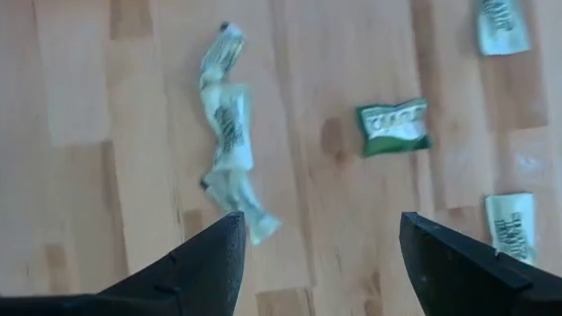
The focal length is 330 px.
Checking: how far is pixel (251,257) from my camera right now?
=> 0.229 meters
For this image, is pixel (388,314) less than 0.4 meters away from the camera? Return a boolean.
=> true
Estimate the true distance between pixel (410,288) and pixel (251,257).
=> 0.114 meters
